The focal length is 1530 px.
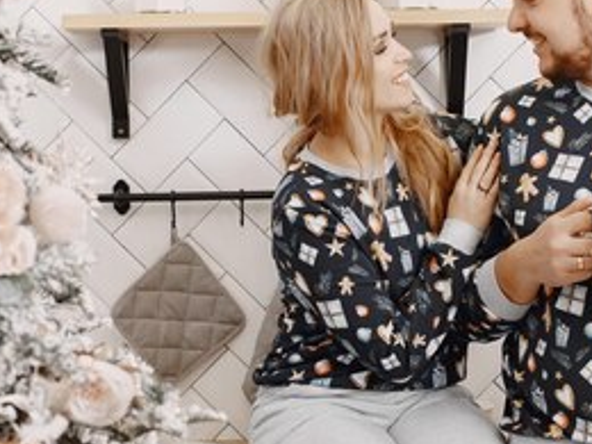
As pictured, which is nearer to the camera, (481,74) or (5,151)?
(5,151)

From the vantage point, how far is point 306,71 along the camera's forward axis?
226cm

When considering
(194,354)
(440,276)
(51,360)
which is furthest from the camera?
(194,354)

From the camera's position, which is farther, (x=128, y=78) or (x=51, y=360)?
(x=128, y=78)

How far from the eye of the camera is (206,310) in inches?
107

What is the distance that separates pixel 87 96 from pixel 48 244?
1.22 meters

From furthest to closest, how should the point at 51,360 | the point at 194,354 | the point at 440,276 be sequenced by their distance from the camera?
the point at 194,354
the point at 440,276
the point at 51,360

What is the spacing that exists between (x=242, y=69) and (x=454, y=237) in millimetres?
669

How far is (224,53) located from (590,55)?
0.79 m

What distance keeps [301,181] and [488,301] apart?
324 millimetres

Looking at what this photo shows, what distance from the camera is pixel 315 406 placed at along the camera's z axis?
88.5 inches

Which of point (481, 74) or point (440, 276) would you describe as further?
point (481, 74)

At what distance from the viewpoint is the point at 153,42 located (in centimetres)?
274

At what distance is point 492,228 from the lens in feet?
7.53

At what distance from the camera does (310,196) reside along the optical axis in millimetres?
2213

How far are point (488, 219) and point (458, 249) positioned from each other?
7 centimetres

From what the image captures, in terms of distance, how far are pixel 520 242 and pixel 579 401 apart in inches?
9.3

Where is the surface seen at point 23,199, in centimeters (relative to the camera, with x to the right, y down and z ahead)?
(-26, -2, 149)

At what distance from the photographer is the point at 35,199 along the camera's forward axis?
153 centimetres

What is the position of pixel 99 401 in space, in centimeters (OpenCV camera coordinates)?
(-20, 18, 157)

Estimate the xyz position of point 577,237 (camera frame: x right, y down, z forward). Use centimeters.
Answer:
(38, 2, 203)

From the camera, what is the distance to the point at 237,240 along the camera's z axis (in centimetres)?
274

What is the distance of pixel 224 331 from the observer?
272 cm
